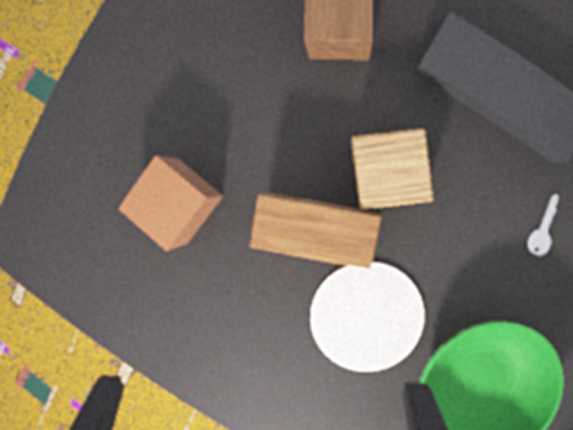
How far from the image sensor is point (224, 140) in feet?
1.324

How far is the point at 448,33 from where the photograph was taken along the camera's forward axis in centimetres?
34.6

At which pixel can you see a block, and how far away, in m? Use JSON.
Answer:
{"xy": [316, 230], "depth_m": 0.344}

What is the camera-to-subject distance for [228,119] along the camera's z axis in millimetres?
402

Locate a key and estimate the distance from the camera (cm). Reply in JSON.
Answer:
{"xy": [541, 233], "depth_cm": 37.4}

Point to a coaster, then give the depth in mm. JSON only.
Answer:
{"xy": [367, 316], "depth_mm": 395}

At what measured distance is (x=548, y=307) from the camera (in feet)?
1.245

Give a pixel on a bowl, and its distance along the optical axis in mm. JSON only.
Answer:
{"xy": [495, 389], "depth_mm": 385}

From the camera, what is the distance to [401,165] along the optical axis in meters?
0.337

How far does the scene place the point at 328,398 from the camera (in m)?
0.407

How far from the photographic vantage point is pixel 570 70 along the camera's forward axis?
1.196 feet

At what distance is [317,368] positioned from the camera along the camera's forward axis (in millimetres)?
406

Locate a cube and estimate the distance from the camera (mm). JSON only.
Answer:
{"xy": [391, 169], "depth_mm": 339}
